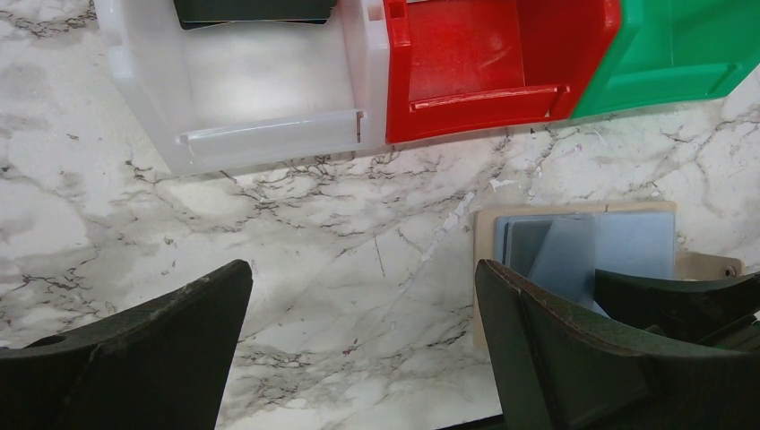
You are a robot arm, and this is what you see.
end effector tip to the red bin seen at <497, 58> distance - 7.6 inches
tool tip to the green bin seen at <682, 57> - 11.5 inches
